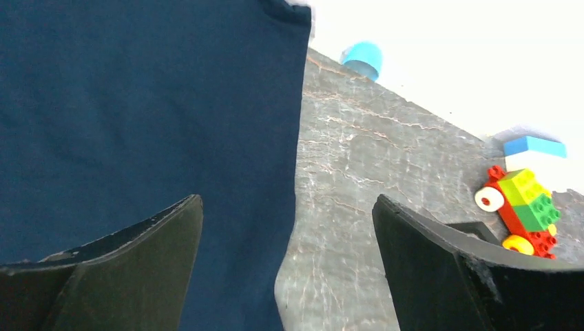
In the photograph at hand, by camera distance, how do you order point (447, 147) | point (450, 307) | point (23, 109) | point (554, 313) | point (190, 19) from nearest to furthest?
point (554, 313), point (450, 307), point (23, 109), point (190, 19), point (447, 147)

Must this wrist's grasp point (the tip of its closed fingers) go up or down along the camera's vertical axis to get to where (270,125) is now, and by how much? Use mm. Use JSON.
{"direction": "up", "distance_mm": 60}

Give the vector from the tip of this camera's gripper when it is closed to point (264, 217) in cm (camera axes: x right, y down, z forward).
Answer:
(-2.3, 3.2, 13.5)

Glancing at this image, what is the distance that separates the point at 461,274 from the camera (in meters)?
0.07

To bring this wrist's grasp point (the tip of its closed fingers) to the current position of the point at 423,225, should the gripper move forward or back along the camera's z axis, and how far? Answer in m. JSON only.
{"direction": "back", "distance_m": 0.049}

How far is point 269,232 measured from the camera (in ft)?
0.93

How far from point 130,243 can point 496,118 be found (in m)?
0.44

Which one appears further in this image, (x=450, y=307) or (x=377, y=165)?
(x=377, y=165)

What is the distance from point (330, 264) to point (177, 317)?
20.0 cm

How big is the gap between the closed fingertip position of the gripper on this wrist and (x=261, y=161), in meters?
0.15

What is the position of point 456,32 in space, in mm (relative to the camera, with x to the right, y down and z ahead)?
(169, -137, 301)

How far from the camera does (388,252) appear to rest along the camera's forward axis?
12.6 cm

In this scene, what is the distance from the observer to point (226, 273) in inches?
10.38

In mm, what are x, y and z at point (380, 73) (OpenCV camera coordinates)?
(109, -113, 361)

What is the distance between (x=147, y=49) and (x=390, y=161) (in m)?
0.28

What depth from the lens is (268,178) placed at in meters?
0.29

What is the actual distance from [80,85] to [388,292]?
35.5cm

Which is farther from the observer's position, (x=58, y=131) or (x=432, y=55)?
(x=432, y=55)

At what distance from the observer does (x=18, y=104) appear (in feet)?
0.82

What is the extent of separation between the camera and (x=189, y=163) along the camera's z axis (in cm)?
27.8

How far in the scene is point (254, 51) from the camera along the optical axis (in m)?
0.32

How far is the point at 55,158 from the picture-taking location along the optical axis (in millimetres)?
249

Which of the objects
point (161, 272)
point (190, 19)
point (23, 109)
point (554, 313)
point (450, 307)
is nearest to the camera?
point (554, 313)

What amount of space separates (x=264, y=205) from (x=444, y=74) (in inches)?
10.27

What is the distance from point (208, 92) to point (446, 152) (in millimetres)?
289

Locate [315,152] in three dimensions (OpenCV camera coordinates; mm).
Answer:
(27, -15, 318)

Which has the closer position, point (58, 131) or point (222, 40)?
point (58, 131)
